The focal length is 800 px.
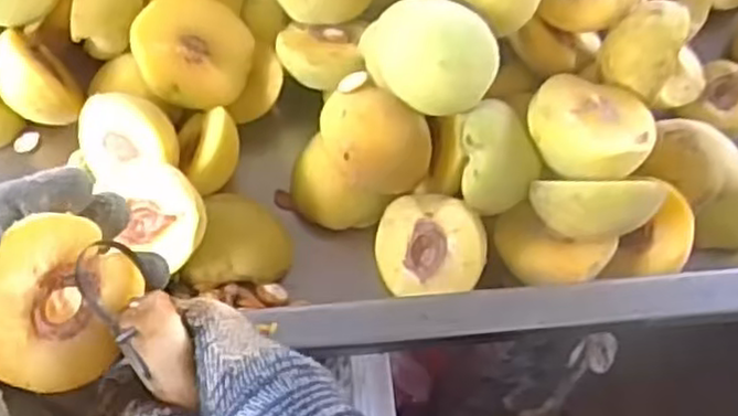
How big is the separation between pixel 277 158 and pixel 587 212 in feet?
0.644

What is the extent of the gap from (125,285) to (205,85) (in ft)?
0.587

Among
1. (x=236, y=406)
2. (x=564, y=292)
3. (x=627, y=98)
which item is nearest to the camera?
(x=236, y=406)

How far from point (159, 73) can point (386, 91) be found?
0.122 m

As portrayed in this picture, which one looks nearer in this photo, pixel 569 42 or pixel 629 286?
pixel 629 286

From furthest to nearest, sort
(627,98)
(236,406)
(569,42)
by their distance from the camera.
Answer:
(569,42), (627,98), (236,406)

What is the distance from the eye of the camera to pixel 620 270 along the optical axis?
0.433 m

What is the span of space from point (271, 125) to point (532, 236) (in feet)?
0.589

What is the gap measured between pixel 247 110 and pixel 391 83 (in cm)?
9.9

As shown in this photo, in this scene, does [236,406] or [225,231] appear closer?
[236,406]

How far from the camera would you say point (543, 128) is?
0.407m

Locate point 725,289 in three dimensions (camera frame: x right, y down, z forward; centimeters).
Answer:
(17.1, 4.0, 40.2)

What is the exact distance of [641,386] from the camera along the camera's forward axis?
2.855ft

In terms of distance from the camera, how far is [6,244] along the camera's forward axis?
10.22 inches

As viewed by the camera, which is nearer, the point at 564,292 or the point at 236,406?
the point at 236,406

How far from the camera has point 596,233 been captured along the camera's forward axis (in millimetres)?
407

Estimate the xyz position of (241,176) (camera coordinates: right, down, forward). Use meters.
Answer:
(-0.080, -0.020, 0.493)

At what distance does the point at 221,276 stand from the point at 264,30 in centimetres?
15.4

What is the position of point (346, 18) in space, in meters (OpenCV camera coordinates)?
(-0.013, -0.104, 0.452)

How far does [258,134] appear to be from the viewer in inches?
19.91

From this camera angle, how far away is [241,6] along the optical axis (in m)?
0.473

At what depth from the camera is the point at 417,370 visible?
71.0 cm

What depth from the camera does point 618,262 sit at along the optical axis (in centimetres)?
43.4
